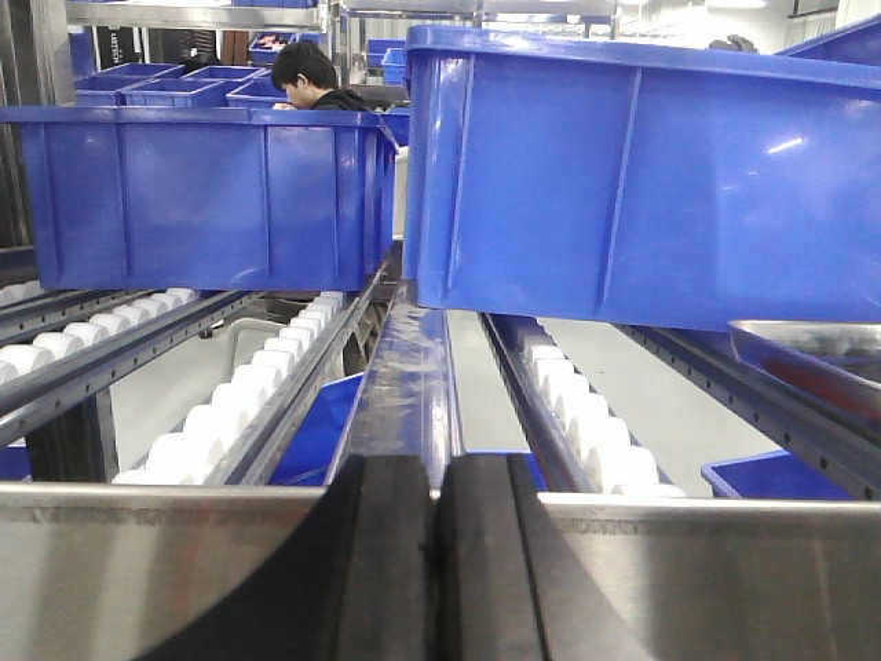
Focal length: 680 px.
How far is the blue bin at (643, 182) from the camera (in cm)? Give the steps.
True span ≈ 17.3 cm
Edge pixels: (632, 322), (655, 46)
Span in pixels = sqrt((655 - 632)^2 + (322 - 46)^2) = 277 px
Depth = focal length * true span / span in pixels = 680 * 17.3 / 277 = 42.5 cm
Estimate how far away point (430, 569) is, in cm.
8.2
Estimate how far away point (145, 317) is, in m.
0.58
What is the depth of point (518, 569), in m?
0.08
